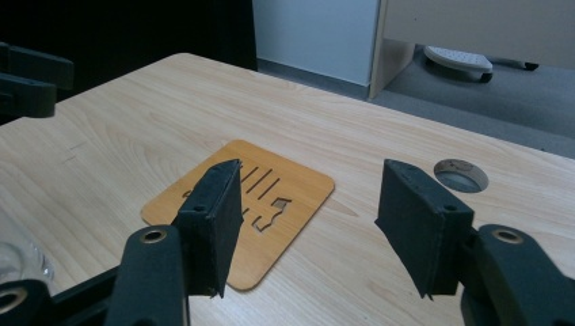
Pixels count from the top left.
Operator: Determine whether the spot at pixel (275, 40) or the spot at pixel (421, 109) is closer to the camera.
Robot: The spot at pixel (421, 109)
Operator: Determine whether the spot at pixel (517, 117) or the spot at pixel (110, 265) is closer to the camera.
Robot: The spot at pixel (110, 265)
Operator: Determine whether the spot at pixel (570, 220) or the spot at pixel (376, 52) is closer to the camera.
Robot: The spot at pixel (570, 220)
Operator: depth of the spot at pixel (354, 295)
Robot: 0.21 meters
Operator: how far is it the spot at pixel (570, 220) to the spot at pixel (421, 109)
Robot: 1.33 meters
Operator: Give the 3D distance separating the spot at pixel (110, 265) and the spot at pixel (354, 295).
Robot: 0.20 meters
